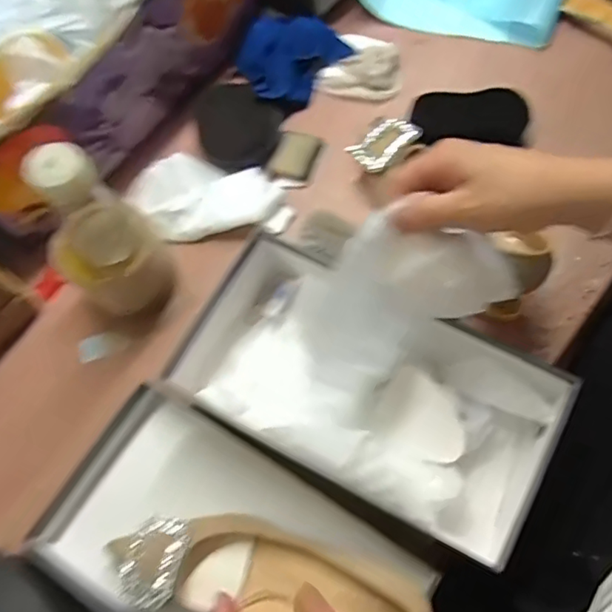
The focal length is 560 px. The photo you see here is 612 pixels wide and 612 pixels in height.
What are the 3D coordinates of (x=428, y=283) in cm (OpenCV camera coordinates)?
(8.8, -1.6, 39.1)

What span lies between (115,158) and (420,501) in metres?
0.47

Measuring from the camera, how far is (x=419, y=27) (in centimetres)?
67.3

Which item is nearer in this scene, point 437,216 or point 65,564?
point 437,216

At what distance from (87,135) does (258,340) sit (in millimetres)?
266

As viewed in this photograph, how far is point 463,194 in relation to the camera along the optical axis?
0.35 m

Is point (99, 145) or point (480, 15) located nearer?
point (99, 145)

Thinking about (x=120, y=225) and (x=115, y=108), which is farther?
(x=115, y=108)

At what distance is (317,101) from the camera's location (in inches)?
25.21

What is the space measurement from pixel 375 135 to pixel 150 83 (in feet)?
0.77

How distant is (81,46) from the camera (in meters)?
0.57

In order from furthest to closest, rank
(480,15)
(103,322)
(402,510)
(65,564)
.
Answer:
(480,15)
(103,322)
(65,564)
(402,510)

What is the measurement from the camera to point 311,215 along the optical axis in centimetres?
56.1

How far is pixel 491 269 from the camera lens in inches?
14.50

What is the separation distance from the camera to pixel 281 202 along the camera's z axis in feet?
2.02

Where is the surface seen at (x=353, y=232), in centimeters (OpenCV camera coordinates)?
(4.9, -7.4, 55.9)

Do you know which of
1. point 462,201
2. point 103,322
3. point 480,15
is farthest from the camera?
point 480,15

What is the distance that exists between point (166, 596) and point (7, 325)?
29.6 cm

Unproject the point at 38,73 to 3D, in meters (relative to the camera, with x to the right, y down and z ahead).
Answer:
(-0.252, -0.220, 0.550)

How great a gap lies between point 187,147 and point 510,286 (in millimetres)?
405

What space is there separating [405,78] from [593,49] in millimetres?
216

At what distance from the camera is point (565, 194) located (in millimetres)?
335

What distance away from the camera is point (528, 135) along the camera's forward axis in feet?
1.91
